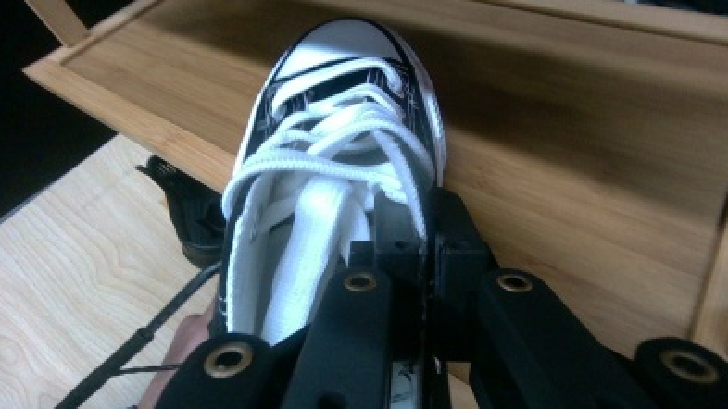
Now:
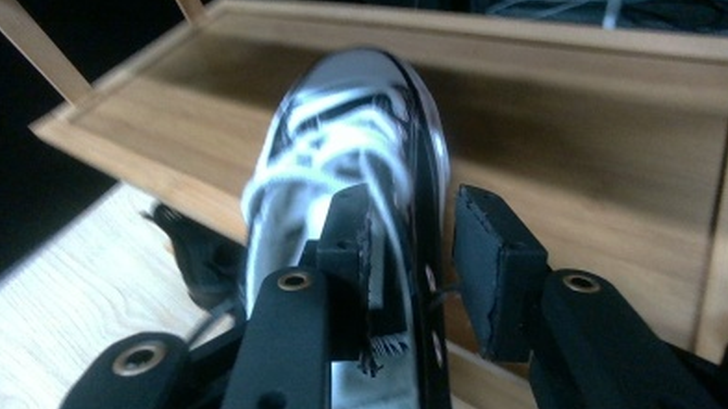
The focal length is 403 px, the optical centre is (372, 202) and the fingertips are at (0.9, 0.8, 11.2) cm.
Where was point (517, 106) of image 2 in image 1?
[528, 79]
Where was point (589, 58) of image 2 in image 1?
[612, 34]
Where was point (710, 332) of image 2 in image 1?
[707, 325]
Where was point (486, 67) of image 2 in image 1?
[500, 36]
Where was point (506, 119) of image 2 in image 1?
[515, 92]
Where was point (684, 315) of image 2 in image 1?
[683, 307]
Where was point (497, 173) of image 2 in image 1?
[502, 148]
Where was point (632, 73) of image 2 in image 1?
[655, 53]
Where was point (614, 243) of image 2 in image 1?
[619, 229]
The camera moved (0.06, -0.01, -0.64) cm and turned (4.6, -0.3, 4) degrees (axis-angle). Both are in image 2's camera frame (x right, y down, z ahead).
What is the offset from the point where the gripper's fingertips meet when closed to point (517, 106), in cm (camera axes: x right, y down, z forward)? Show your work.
In image 1: (528, 79)
Lens distortion: small
Without the rotation = (528, 79) rotated by (-4.6, 0.3, -4) degrees = (519, 103)
Parallax in y = 103 − 106 = -3 px, too small to triangulate
Estimated depth ≈ 23.1 cm
Right of the camera = (x − centre x) × depth / focal length = (517 − 372) × 23.1 / 403 = 8.3 cm
Down from the camera = (y − centre y) × depth / focal length = (106 − 202) × 23.1 / 403 = -5.5 cm
Offset = (right, down, depth) − fingertips = (8.3, -5.5, 23.1) − (0.9, 0.8, 11.2) = (7.4, -6.3, 11.9) cm
Between the fingers? no
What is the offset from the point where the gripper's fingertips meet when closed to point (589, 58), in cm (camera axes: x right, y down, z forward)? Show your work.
In image 1: (612, 34)
Lens distortion: small
Without the rotation = (612, 34) rotated by (-4.6, 0.3, -4) degrees = (597, 55)
Parallax in x = 597 − 589 = 8 px, too small to triangulate
Estimated depth ≈ 24.4 cm
Right of the camera ≈ 13.3 cm
Down from the camera ≈ -8.8 cm
Offset = (right, down, depth) − fingertips = (13.3, -8.8, 24.4) − (0.9, 0.8, 11.2) = (12.4, -9.6, 13.2) cm
Between the fingers? no
